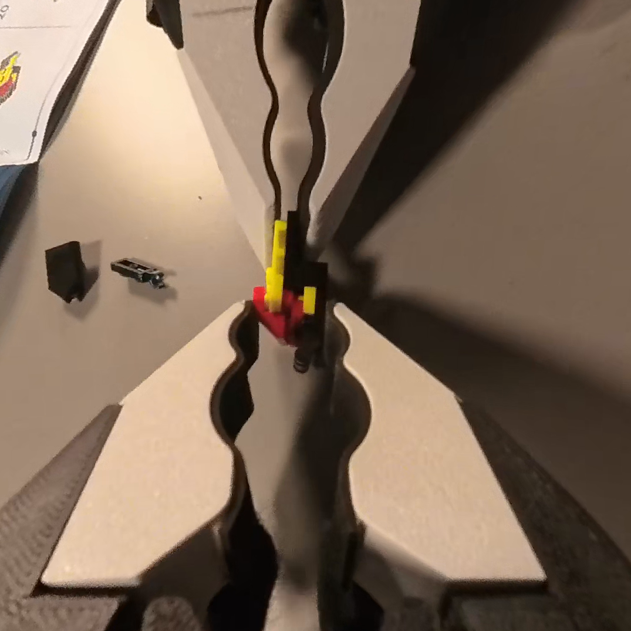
Which is the far one, the point at 343,43 or the point at 523,49? Format: JSON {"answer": "point at 523,49"}
Tell me the distance from the viewpoint to the point at 553,383. Give it in cm. Roughly is fine. Format: JSON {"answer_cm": 13}
What's the camera's distance to the point at 280,290 in cm? Roughly is fine. Format: JSON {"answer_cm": 13}
the depth at the point at 409,225 in cm? Roughly is fine. Format: JSON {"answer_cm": 16}
Estimate the distance between the camera and the point at 527,407. Give it in cm. Roughly is fine. Format: JSON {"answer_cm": 13}
How far is it from the point at 553,383 over to the point at 280,290 in cm? Roughly is fine. Format: JSON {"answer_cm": 8}
What distance separates the point at 229,598 from the camera in cm? Roughly is fine. Format: JSON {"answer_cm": 13}
